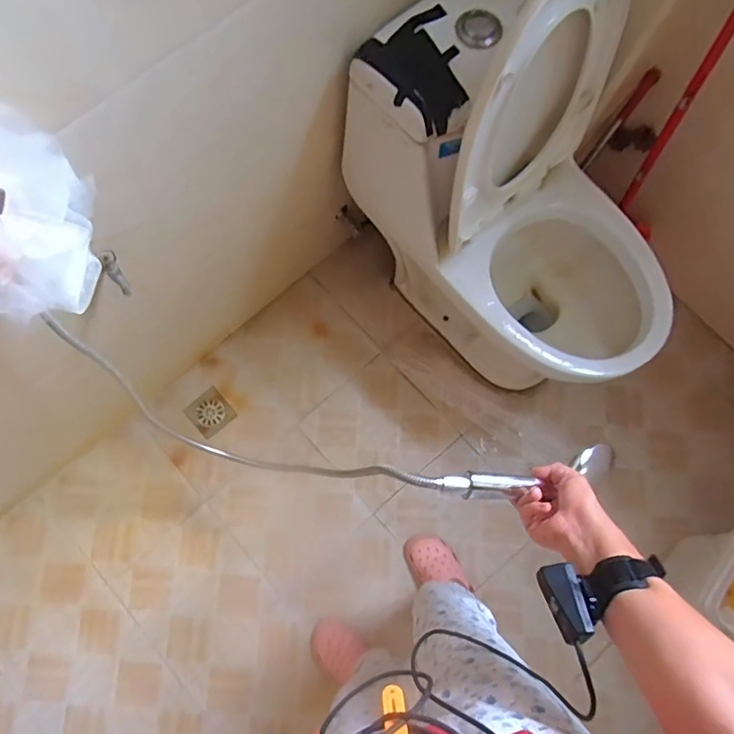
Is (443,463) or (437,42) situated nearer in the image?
(437,42)

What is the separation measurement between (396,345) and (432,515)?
452 mm

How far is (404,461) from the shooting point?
130.6cm

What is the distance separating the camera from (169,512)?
123.1cm

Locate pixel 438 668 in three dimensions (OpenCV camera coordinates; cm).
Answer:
(8.7, 37.2, 61.1)

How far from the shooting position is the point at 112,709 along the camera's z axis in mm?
1080

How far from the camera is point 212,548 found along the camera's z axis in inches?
48.22

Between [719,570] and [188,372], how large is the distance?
128.1cm

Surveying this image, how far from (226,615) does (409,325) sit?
86.7cm

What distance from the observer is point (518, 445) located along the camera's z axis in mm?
1334

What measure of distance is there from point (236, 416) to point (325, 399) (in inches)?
9.32

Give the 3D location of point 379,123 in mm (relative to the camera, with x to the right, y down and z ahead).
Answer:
(17, -392, 899)

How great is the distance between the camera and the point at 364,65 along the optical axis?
33.92 inches

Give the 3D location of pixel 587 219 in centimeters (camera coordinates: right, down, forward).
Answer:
(44.4, -29.2, 112.5)

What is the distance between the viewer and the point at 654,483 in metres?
1.282

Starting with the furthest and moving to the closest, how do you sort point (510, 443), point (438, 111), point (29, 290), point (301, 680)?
1. point (510, 443)
2. point (301, 680)
3. point (438, 111)
4. point (29, 290)

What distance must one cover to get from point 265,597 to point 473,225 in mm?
943

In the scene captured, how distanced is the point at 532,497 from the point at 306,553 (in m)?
0.765

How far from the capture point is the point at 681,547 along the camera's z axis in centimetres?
122.3

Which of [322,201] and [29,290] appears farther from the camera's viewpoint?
[322,201]

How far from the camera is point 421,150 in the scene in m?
0.883

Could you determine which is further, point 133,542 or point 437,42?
point 133,542

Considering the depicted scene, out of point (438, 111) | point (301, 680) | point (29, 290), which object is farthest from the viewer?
point (301, 680)
